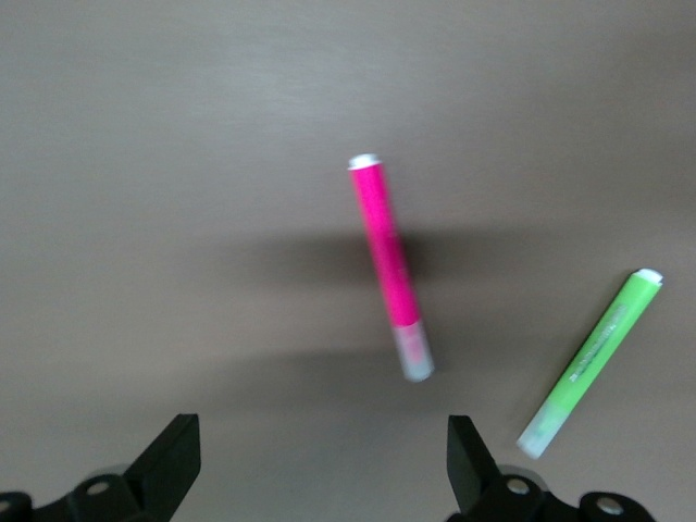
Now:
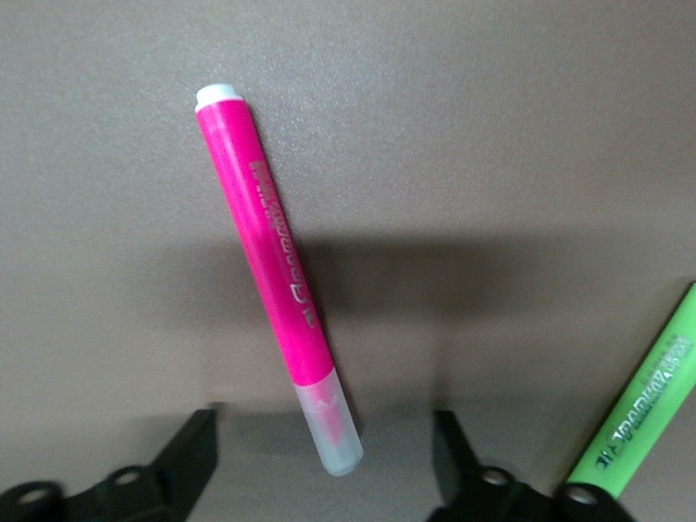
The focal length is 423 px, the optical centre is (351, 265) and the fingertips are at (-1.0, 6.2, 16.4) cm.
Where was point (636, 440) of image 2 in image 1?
[594, 363]
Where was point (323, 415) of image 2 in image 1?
[410, 345]
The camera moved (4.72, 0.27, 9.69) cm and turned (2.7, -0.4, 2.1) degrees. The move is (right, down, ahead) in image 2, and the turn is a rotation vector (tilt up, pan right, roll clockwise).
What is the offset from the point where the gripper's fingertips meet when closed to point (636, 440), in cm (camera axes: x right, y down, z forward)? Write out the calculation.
In image 1: (594, 363)
Lens distortion: small
With the camera's turn undone = (594, 363) rotated by (-2.7, 0.4, -2.1) degrees = (605, 375)
Disparity in y = 375 − 440 = -65 px
Pixels from centre = 375 − 265 = 110 px
Depth = (focal length × move down − pixels from centre × move ahead) ÷ disparity = (423 × 0.27 − 110 × 9.69) ÷ (-65) = (114.21 − 1065.9) ÷ (-65) = -951.69 ÷ (-65) = 14.6 cm
Right of the camera ≈ 9.9 cm
Down from the camera ≈ 6.2 cm
From the fingertips = (right, down, depth) − fingertips = (9.9, 6.2, 14.6) − (-1.0, 6.2, 16.4) = (10.9, 0.0, -1.8) cm
Would closing now pinch that exact spot? no
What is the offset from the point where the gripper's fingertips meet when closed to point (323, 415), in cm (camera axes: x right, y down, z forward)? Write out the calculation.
In image 1: (410, 345)
Lens distortion: small
With the camera's turn undone = (410, 345) rotated by (-2.7, 0.4, -2.1) degrees = (417, 364)
Disparity in x = 417 − 323 = 94 px
Pixels from centre = 417 − 351 = 66 px
Depth = (focal length × move right − pixels from centre × move ahead) ÷ disparity = (423 × 4.72 − 66 × 9.69) ÷ 94 = (1996.56 − 639.54) ÷ 94 = 1357.02 ÷ 94 = 14.4 cm
Right of the camera = (x − centre x) × depth ÷ focal length = (323 − 351) × 14.4 ÷ 423 = -1.0 cm
Down from the camera = (y − centre y) × depth ÷ focal length = (415 − 265) × 14.4 ÷ 423 = 5.1 cm
From the fingertips = (right, down, depth) − fingertips = (-1.0, 5.1, 14.4) − (-1.0, 6.2, 16.4) = (0.0, -1.1, -2.0) cm
Would closing now pinch that exact spot? maybe
